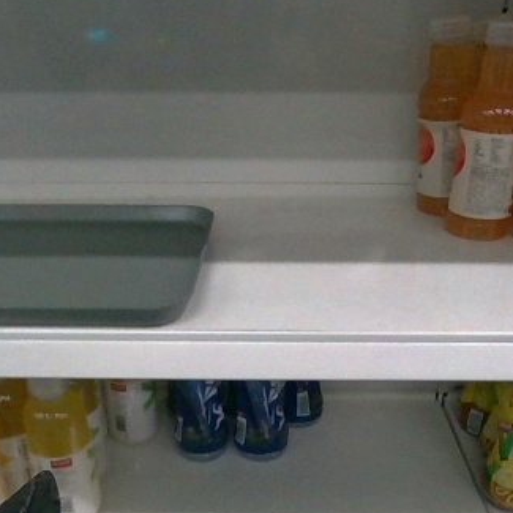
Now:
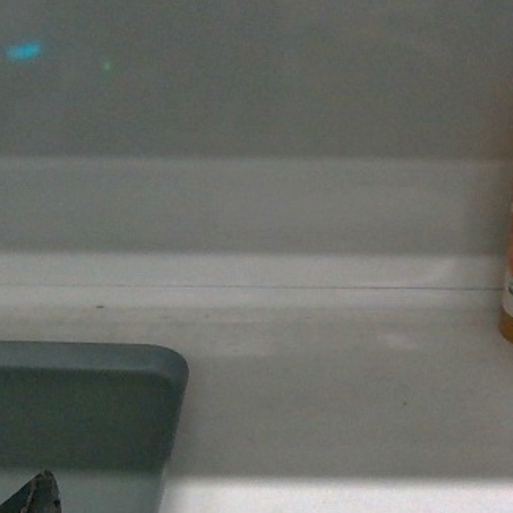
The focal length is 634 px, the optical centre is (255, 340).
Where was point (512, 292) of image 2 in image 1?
[420, 177]
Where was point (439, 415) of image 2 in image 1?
[368, 242]
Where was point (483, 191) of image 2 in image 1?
[405, 114]
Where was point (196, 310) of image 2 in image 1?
[216, 198]
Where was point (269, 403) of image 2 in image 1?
[263, 237]
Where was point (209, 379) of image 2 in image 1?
[226, 227]
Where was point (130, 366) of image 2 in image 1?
[176, 218]
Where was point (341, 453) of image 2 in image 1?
[306, 254]
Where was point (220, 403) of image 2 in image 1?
[233, 236]
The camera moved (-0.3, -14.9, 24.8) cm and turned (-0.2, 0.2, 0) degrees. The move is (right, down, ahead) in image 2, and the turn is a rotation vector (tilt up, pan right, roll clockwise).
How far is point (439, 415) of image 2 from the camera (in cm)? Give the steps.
Same point in image 1: (368, 242)
Lens distortion: small
Without the rotation = (368, 242) rotated by (0.2, -0.2, 0) degrees = (366, 240)
Disparity in y = 240 - 415 = -175 px
Pixels from centre = 240 - 340 = -100 px
Depth = (focal length * move down - pixels from centre * move ahead) / disparity = (634 * (-14.9) - (-100) * 24.8) / (-175) = (-9446.6 - (-2480)) / (-175) = -6966.6 / (-175) = 39.8 cm
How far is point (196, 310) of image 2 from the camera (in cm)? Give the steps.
Same point in image 1: (216, 198)
Lens distortion: small
Without the rotation = (216, 198) rotated by (0.2, -0.2, 0) degrees = (214, 196)
Disparity in y = 196 - 310 = -114 px
Pixels from centre = 196 - 340 = -144 px
Depth = (focal length * move down - pixels from centre * move ahead) / disparity = (634 * (-14.9) - (-144) * 24.8) / (-114) = (-9446.6 - (-3571.2)) / (-114) = -5875.4 / (-114) = 51.5 cm
